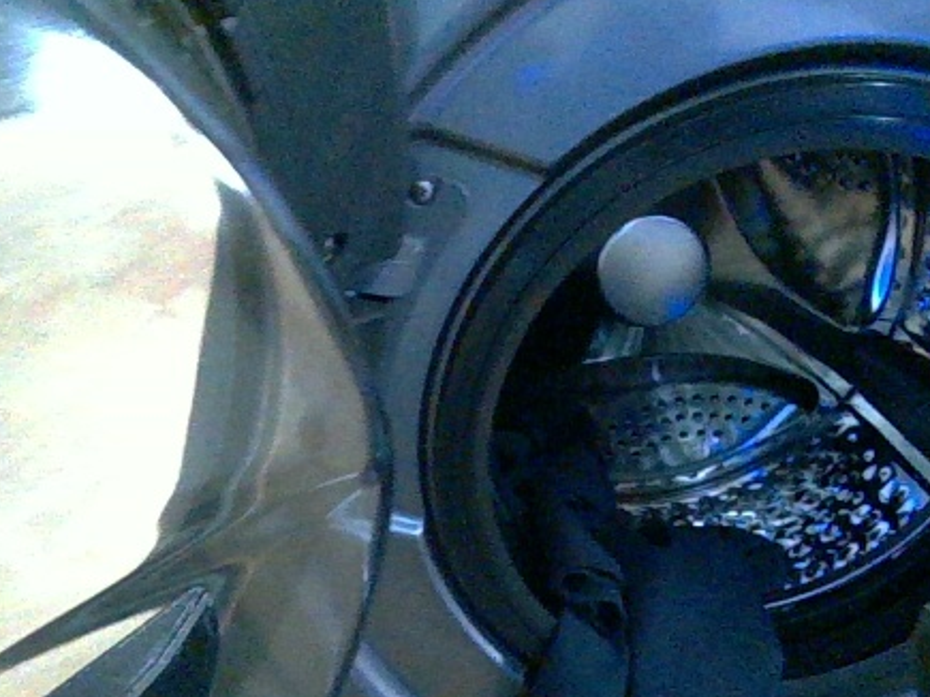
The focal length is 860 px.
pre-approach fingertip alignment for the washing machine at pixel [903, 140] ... 0.16 m right, then 0.01 m up.
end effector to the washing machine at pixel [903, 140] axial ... 0.28 m.
